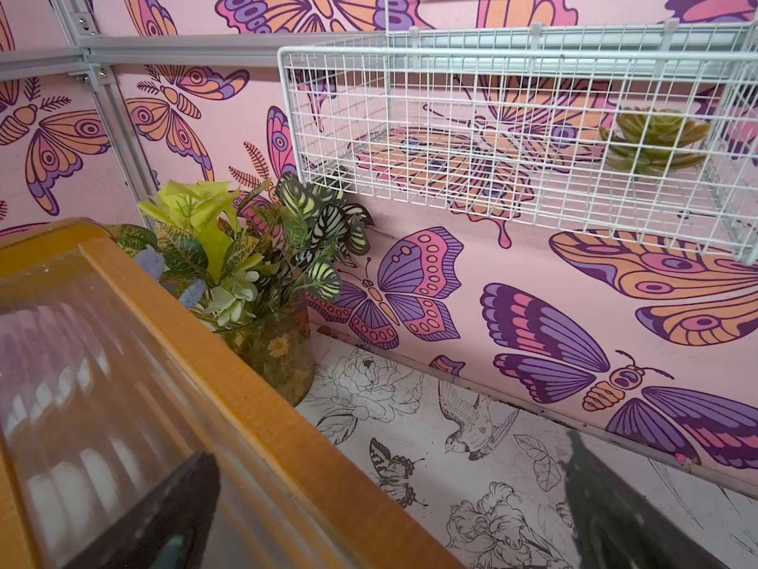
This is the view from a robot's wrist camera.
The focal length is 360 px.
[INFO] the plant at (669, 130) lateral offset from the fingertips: 18.6 centimeters right
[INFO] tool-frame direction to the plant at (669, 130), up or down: up
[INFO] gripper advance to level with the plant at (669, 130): 19.1 centimeters
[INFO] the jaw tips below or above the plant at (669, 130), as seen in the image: below
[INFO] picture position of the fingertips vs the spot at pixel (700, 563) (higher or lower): higher
